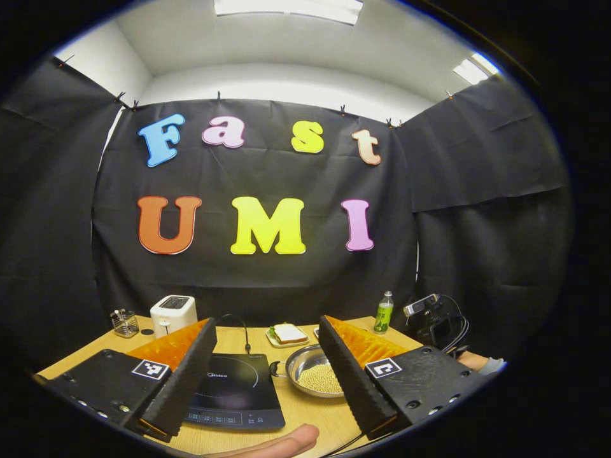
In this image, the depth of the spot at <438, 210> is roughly 105 centimetres.
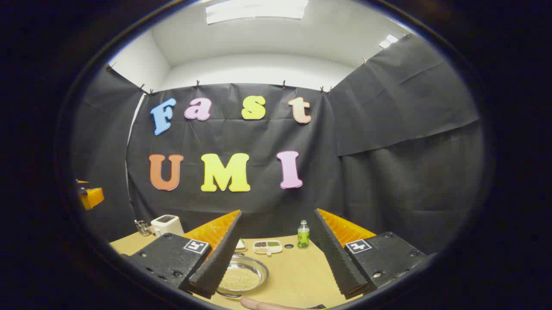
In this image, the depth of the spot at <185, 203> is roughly 82 centimetres.
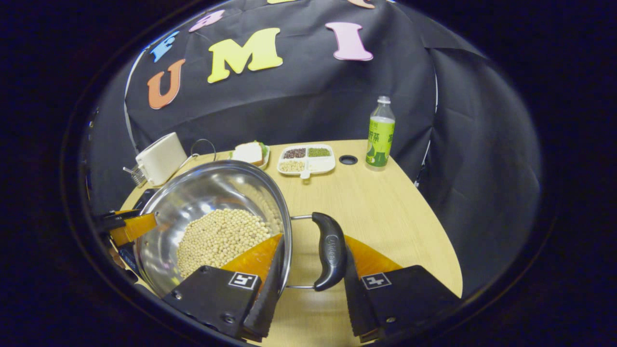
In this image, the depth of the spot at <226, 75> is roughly 48 centimetres.
